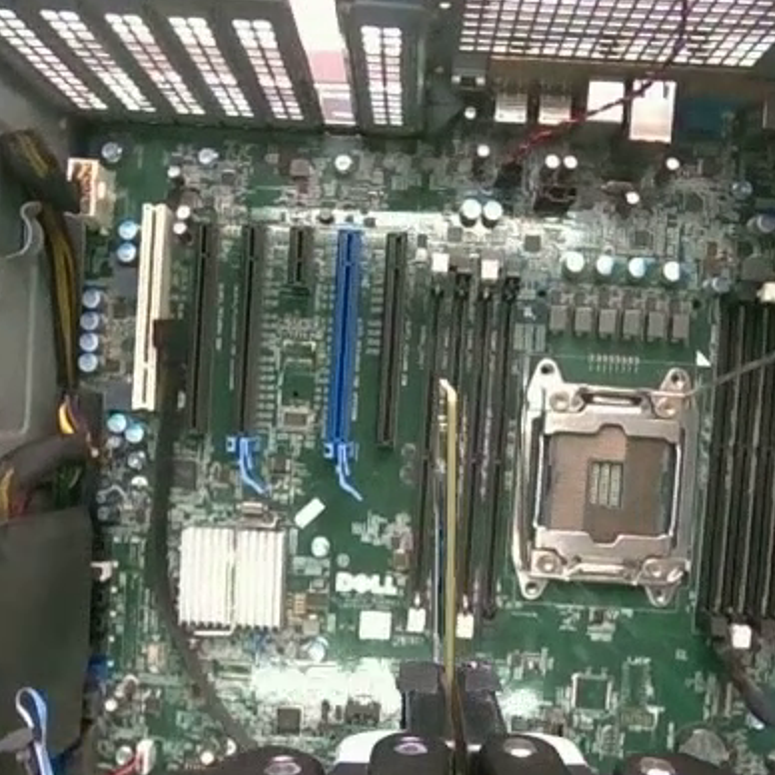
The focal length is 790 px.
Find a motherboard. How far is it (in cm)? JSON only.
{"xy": [500, 404], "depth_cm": 34.2}
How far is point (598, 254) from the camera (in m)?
0.341
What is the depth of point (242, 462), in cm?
33.2
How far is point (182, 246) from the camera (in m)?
0.342
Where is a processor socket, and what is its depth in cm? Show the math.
Pixel: (606, 452)
Opposite edges: (600, 581), (609, 388)
Apparent span = √((609 - 600)² + (581 - 388)²) = 193 px
Actual span ≈ 8.4 cm
Depth = focal length · actual span / apparent span = 790 · 8.4 / 193 = 34.4 cm
